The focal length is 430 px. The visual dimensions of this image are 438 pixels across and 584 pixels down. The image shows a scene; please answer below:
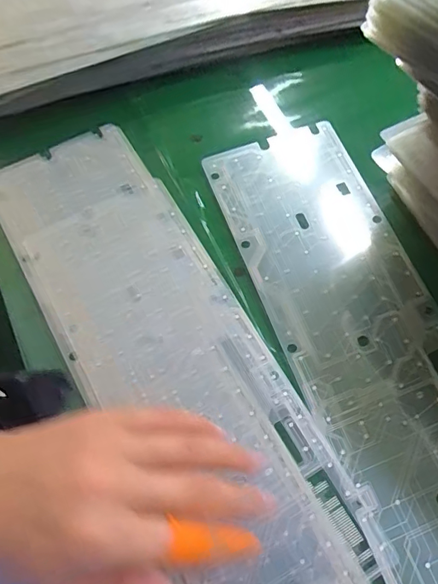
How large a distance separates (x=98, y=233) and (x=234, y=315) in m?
0.134

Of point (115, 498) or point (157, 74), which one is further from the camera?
point (157, 74)

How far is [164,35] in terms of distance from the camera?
1.500 feet

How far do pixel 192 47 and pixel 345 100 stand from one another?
0.486 feet

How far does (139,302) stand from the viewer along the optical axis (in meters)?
0.345

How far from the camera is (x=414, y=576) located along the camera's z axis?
212 millimetres

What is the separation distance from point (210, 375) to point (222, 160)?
0.199 m

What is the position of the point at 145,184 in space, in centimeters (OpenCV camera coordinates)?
(-5.6, -8.3, 40.9)

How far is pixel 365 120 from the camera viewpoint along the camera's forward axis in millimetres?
439

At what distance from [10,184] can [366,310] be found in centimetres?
31.6

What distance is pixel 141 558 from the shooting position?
17.9cm

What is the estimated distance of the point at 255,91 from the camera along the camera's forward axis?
1.612 ft

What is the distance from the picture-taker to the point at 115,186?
407 mm

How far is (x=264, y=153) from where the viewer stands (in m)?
0.403

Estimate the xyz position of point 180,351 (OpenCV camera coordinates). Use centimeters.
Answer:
(-2.5, 4.6, 31.7)

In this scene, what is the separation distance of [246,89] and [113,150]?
0.161m

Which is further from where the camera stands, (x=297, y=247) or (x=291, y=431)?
(x=297, y=247)

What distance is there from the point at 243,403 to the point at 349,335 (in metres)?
0.091

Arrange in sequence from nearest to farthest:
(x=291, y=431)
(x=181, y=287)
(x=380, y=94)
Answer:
(x=291, y=431) < (x=181, y=287) < (x=380, y=94)

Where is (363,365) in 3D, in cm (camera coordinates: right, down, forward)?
(10.3, 5.2, 28.6)

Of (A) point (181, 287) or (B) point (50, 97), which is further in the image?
(B) point (50, 97)

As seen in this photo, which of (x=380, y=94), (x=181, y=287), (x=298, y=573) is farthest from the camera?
(x=380, y=94)

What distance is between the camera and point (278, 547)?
9.26 inches
